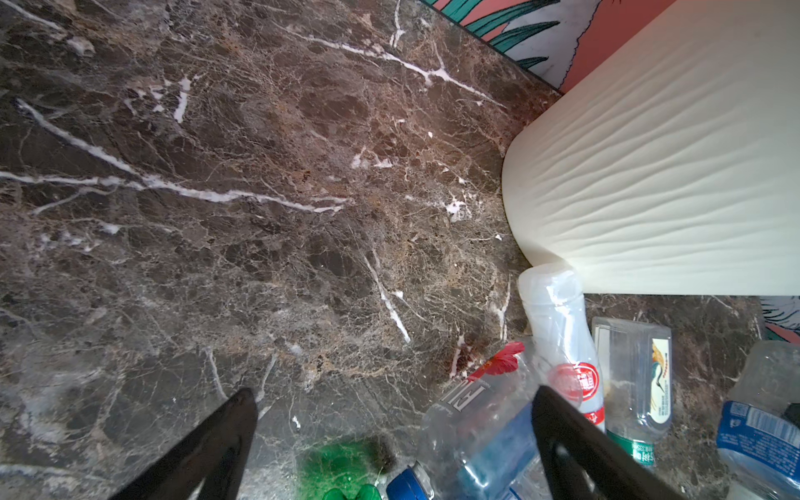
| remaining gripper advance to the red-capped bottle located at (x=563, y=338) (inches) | 5.4 |
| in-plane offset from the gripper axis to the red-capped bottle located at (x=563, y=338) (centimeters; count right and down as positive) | 16.2, 10.8 |
